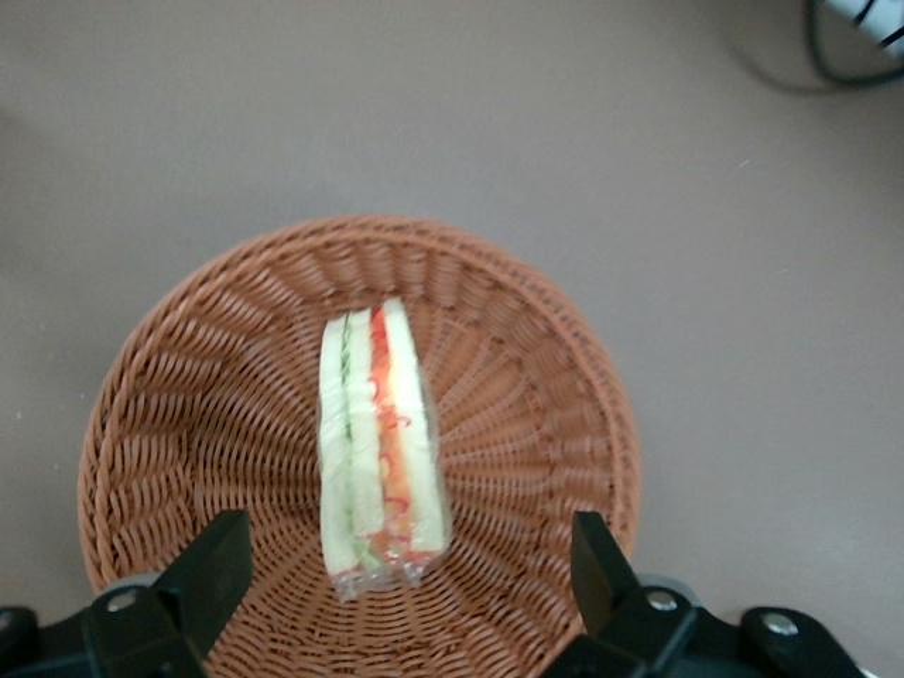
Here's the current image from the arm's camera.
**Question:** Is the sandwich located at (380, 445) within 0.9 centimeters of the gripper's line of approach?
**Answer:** no

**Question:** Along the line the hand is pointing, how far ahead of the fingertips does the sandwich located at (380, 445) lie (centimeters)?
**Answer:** 7.7 centimeters

